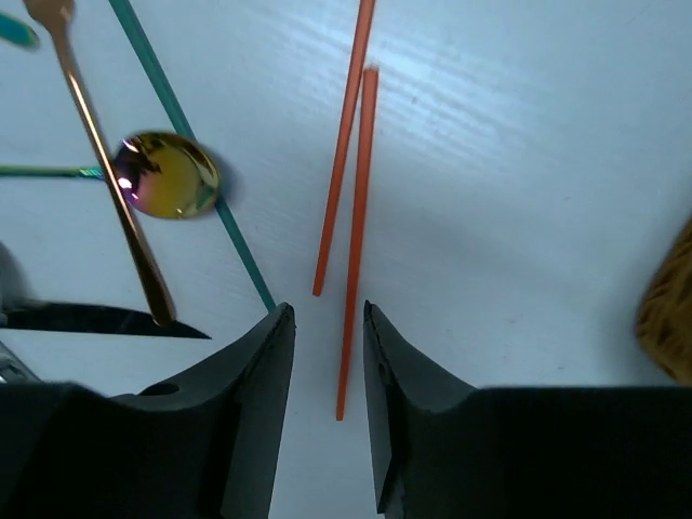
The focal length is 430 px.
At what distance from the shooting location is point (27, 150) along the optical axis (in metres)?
0.210

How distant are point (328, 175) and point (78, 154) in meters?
0.126

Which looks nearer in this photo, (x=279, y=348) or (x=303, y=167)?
(x=279, y=348)

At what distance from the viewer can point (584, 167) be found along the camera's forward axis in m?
0.197

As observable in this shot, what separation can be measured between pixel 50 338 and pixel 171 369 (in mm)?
73

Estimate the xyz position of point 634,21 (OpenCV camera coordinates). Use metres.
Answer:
(0.123, -0.104, 0.179)

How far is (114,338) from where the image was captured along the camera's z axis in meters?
0.239

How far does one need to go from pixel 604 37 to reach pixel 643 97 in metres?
0.032

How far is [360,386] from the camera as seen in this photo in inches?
9.37

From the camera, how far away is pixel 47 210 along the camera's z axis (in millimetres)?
219

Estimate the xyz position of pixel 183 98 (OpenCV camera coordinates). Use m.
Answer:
(-0.077, -0.079, 0.198)

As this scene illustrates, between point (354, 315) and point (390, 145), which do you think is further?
point (354, 315)

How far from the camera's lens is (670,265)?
0.203 meters

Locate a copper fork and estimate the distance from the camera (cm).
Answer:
(124,209), 21.3 cm

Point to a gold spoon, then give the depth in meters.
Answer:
(165, 174), 0.183 meters

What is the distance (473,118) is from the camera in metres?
0.194

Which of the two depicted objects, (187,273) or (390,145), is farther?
(187,273)

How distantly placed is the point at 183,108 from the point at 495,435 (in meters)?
0.209

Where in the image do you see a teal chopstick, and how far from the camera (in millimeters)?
[174, 109], 199 millimeters

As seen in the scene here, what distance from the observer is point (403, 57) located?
0.188m
